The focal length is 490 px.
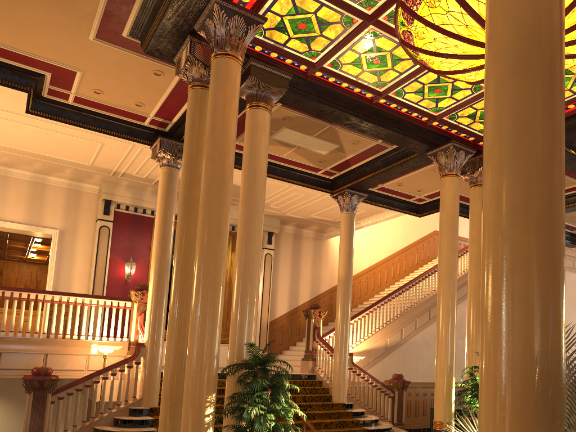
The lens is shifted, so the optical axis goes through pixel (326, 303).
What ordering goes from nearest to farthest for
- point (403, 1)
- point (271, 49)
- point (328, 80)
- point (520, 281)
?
point (520, 281) < point (403, 1) < point (271, 49) < point (328, 80)

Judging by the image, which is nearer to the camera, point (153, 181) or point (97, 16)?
point (97, 16)

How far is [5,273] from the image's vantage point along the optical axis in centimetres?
1651

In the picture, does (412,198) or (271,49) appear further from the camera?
(412,198)

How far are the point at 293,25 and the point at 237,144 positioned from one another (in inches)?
153

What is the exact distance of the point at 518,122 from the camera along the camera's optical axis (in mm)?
2113

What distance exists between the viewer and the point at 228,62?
5621mm

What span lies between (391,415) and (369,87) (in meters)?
7.69

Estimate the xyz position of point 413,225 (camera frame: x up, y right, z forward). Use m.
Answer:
(3.18, 3.51, 19.95)

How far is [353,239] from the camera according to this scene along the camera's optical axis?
11606 millimetres

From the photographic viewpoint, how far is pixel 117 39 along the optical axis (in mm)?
6762

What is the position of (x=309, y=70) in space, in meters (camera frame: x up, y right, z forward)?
(3.45, -0.31, 7.25)

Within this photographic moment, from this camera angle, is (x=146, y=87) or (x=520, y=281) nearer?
(x=520, y=281)

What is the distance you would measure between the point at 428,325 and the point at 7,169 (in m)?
12.1

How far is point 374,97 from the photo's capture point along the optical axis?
7.93 m

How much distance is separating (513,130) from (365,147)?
814 cm

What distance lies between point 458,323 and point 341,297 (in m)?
5.73

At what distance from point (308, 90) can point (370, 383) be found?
22.5 ft

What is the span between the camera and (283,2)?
5907 millimetres

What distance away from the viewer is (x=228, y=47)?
5620 millimetres

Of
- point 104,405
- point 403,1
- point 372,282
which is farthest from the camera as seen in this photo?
point 372,282

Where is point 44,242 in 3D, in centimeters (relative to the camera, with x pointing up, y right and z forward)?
(167, -783, 1354)

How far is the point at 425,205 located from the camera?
13.3 meters
